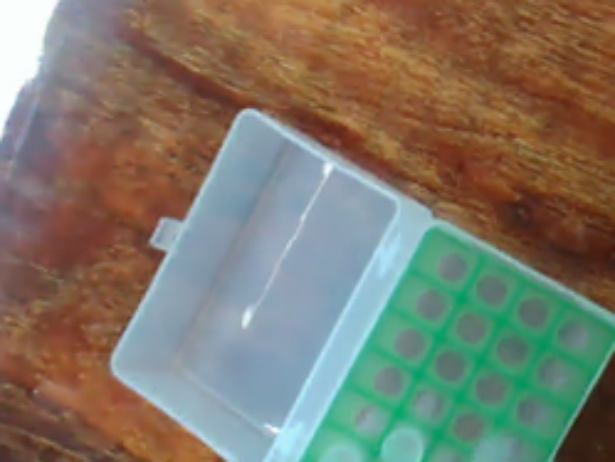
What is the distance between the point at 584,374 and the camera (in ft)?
1.333

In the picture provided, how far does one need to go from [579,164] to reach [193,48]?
0.200 meters

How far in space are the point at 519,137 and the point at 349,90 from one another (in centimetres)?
8.8

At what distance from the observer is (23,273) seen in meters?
0.592

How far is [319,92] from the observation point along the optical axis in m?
0.561

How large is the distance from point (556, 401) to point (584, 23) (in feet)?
0.696

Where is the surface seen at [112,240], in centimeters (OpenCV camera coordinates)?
(-9.6, 0.5, 58.3)

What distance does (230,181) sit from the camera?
1.605 ft

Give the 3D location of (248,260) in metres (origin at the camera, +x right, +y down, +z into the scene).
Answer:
(-0.027, 0.014, 0.522)

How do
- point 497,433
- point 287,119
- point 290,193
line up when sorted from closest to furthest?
point 497,433, point 290,193, point 287,119

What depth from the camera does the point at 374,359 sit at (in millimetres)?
421

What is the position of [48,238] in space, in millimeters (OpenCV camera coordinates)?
(-128, 4, 590)

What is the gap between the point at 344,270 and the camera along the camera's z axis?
0.532 meters

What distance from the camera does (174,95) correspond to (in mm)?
576

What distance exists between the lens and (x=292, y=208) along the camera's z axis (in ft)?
1.741

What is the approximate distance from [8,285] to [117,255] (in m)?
0.057

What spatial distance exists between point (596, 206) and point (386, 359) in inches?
6.69

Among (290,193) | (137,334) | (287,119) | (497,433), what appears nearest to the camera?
(497,433)

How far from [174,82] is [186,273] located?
12.5cm

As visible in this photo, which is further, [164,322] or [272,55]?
[272,55]

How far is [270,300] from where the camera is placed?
0.524 metres

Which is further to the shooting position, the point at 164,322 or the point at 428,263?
the point at 164,322

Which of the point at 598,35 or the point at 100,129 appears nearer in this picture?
the point at 598,35
